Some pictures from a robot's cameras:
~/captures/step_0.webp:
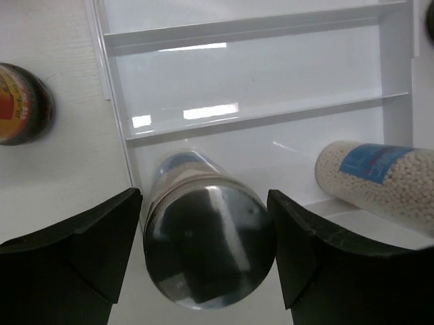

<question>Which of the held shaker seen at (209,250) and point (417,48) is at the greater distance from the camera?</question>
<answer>point (417,48)</answer>
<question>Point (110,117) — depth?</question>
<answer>around 24.4 cm</answer>
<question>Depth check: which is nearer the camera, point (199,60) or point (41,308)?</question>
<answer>point (41,308)</answer>
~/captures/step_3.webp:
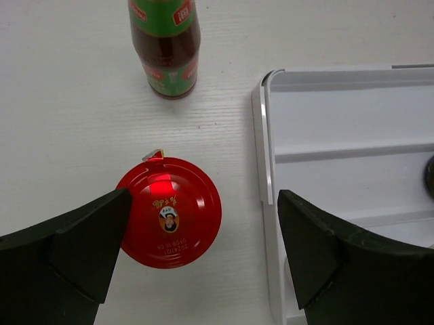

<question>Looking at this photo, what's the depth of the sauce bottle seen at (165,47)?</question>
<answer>around 18.0 cm</answer>
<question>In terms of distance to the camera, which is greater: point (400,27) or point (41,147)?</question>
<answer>point (400,27)</answer>
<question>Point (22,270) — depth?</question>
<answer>around 6.9 cm</answer>
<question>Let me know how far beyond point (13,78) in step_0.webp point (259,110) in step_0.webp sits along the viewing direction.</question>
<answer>around 6.9 cm</answer>
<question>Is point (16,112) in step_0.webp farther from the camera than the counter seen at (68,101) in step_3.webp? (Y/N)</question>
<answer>N</answer>
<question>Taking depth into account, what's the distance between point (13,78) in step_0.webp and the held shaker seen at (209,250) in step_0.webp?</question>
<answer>around 18.7 cm</answer>
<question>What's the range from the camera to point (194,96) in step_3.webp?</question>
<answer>around 29.6 cm</answer>
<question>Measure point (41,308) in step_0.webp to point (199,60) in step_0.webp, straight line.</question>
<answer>around 21.9 cm</answer>
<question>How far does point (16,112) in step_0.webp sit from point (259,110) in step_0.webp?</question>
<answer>around 19.7 cm</answer>
